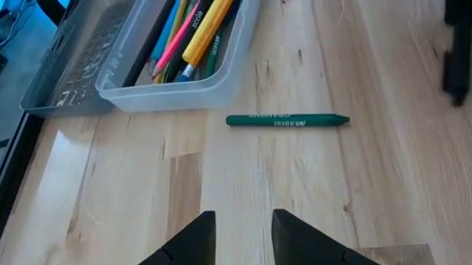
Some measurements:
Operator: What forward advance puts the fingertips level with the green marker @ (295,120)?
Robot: 115 mm
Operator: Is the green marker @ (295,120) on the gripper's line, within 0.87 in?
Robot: no
